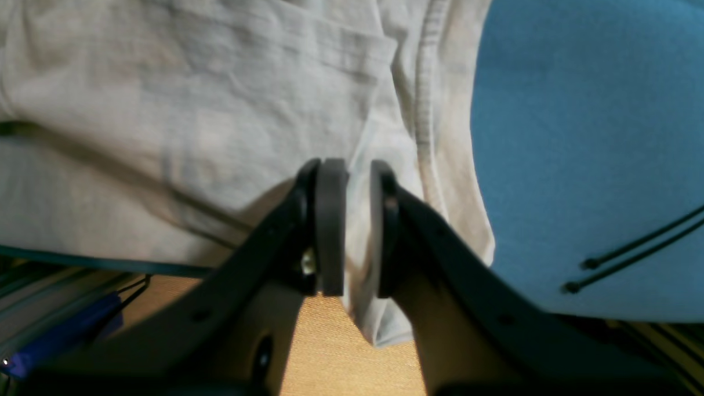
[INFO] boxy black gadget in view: False
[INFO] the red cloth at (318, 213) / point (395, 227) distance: Not in this picture
[INFO] the cloth at (174, 106) depth (from camera): 14.8 cm
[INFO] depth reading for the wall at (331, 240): Not visible
